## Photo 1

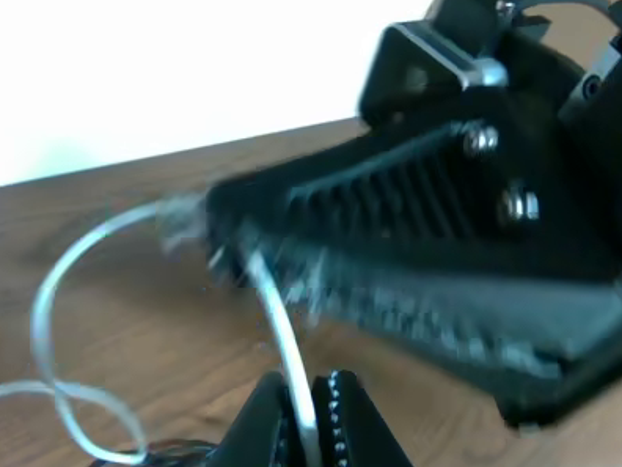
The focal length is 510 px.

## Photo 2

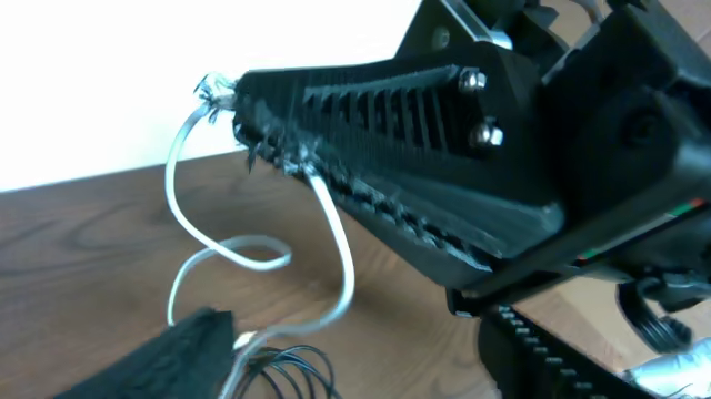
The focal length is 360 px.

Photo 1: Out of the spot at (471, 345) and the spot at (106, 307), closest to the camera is the spot at (471, 345).
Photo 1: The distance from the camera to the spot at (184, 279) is 58.8 centimetres.
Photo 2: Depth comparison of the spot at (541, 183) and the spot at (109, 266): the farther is the spot at (109, 266).
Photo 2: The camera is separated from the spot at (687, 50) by 8.1 centimetres.
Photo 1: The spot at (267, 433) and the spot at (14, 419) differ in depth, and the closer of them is the spot at (267, 433).
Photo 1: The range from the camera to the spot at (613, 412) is 74.5 centimetres.
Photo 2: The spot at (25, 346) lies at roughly 36.9 centimetres from the camera.
